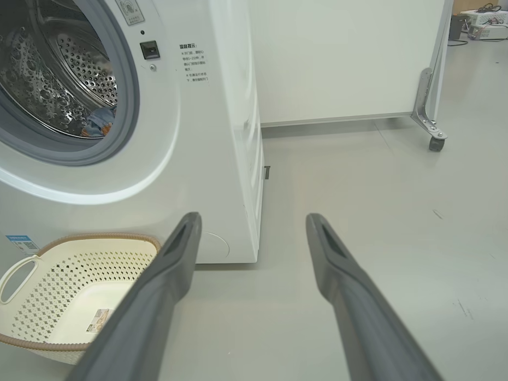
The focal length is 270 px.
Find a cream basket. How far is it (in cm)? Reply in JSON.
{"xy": [91, 265], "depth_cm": 58.4}
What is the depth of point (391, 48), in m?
0.833
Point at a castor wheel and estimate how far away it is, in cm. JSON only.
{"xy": [436, 146], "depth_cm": 86.3}
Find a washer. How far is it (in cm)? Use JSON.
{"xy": [93, 93], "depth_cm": 70.2}
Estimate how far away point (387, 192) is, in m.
0.744
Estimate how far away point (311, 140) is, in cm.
101.5
